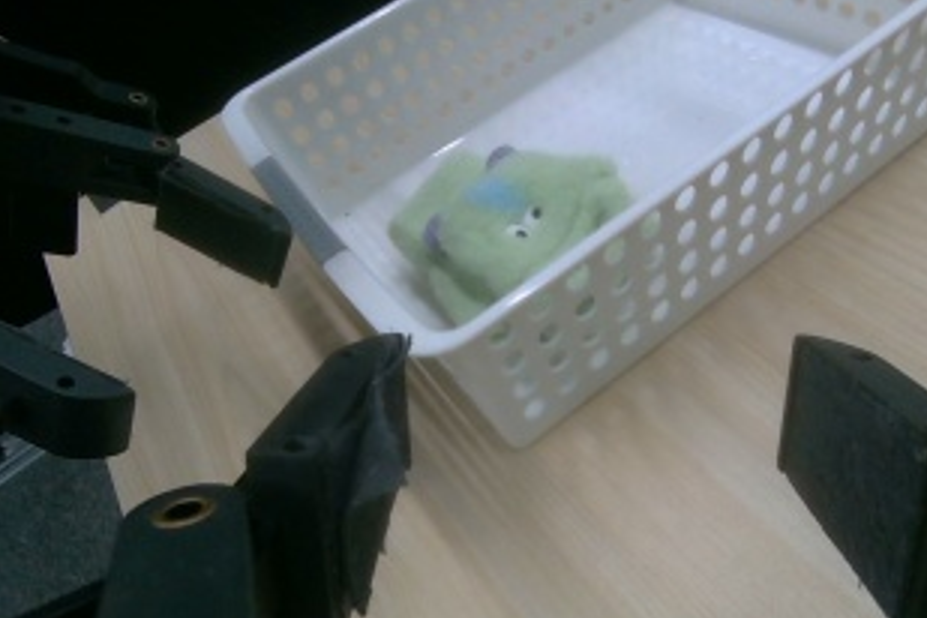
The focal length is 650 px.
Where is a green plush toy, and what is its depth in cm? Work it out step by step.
Position in the image: (502, 208)
Edge pixels: (418, 267), (571, 157)
Span in pixels = √((571 − 418)² + (267 − 157)²) = 188 px
Actual span ≈ 8.1 cm
Depth = focal length × actual span / span in pixels = 650 × 8.1 / 188 = 28.0 cm
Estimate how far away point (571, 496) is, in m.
0.233
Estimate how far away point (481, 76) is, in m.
0.363
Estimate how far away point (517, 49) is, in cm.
36.5
